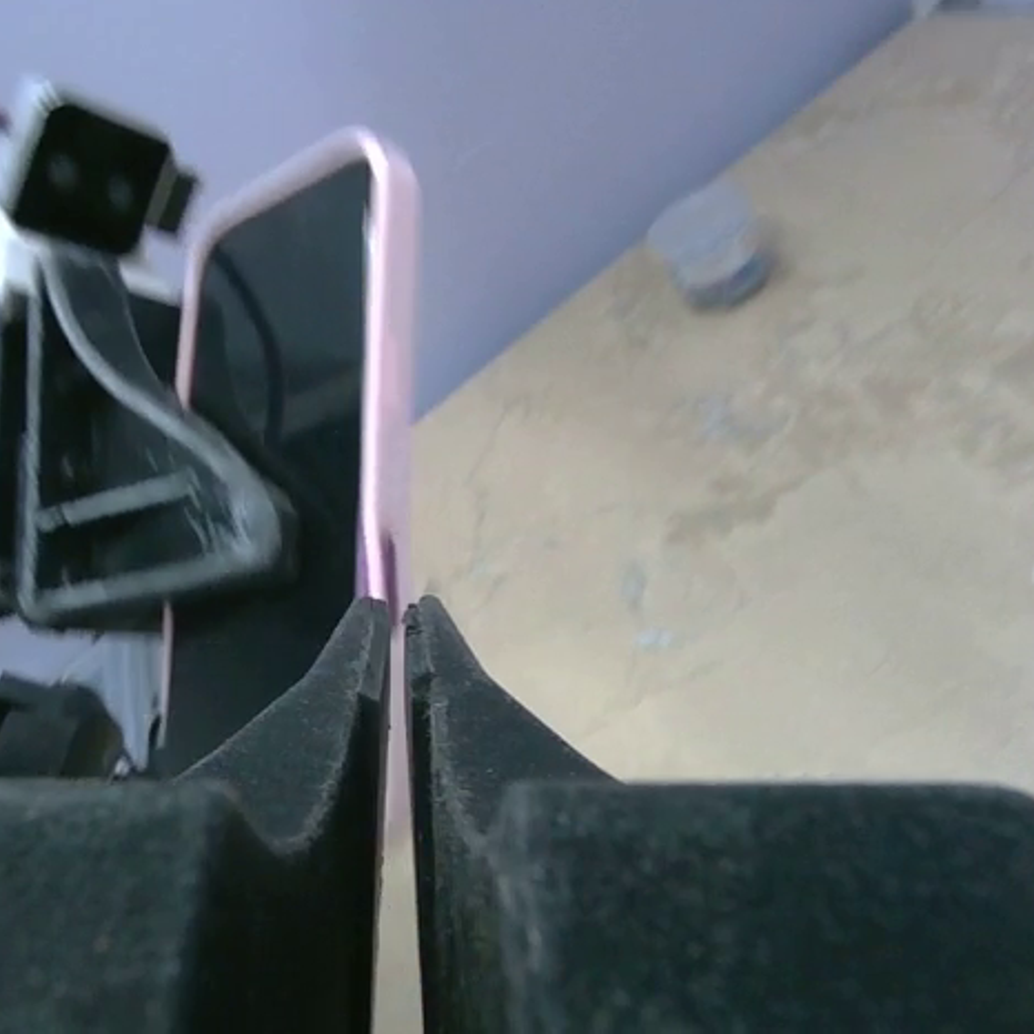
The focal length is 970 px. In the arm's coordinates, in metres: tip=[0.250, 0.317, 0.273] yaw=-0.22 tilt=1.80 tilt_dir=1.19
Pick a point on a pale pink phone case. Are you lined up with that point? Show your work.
Pale pink phone case: at (351, 147)
Spot straight below the gripper: below the picture
Offset right in the picture ≈ 0.017 m
Offset up in the picture ≈ 0.098 m
Picture right, in the arm's axes = (cos(yaw), sin(yaw)) = (cos(-0.22), sin(-0.22)) = (0.976, -0.218)
Picture up, in the arm's axes = (-sin(yaw), cos(yaw)) = (0.218, 0.976)
Move = offset right × picture right + offset up × picture up = 0.017 × (0.976, -0.218) + 0.098 × (0.218, 0.976) = (0.038, 0.092) m
New position = tip + move = (0.250, 0.317) + (0.038, 0.092) = (0.288, 0.409) m
Length of the move = √(0.038² + 0.092²) = 0.100 m
Lined up (within 0.02 m)? 0.100 ≥ 0.02, so no
